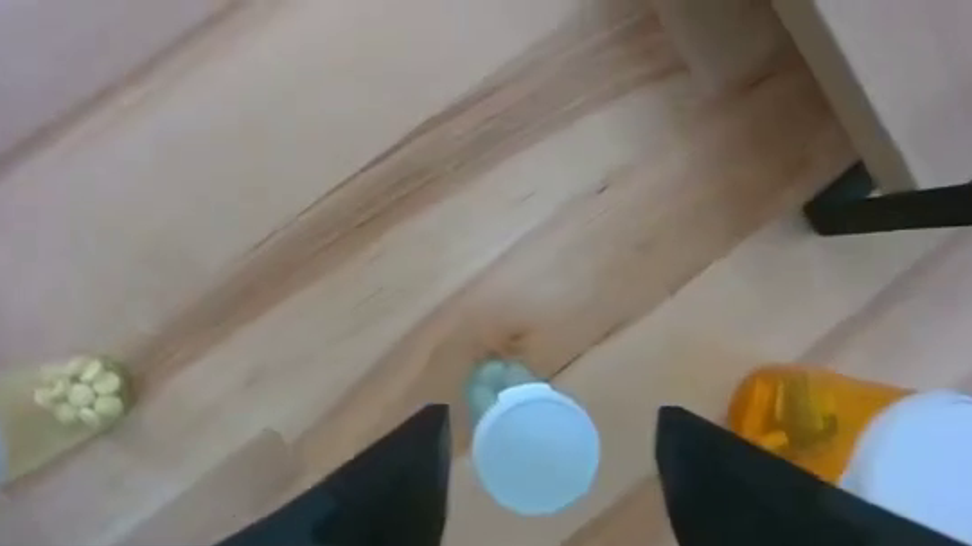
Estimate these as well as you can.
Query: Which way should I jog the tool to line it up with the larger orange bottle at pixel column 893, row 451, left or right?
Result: Right.
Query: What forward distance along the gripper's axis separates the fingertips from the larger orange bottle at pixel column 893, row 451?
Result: Roughly 1.9 centimetres.
